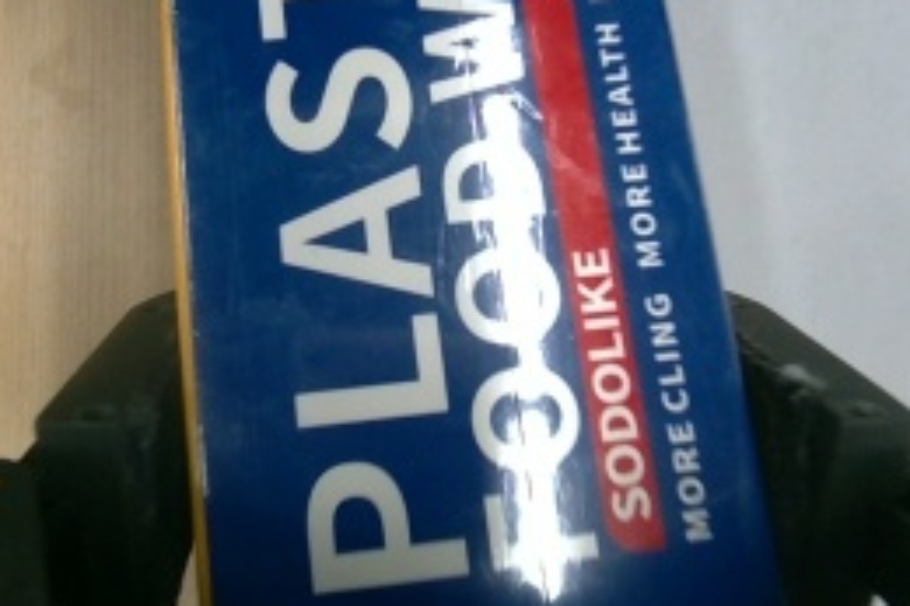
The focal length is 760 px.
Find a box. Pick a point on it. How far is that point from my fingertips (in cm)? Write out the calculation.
Where the fingertips would meet: pixel (457, 359), depth ≈ 11.2 cm
Box: pixel (488, 558), depth ≈ 7.2 cm
Ahead = object depth − fingertip depth = 7.2 − 11.2 = -4.0 cm
Right of the fingertips ≈ 0.0 cm
Down from the fingertips ≈ 1.6 cm
Distance = √(ahead² + right² + down²) = √((-4.0)² + 0.0² + 1.6²) = 4.3 cm
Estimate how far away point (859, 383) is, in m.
0.08
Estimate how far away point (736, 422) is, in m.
0.08
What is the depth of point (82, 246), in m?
0.18
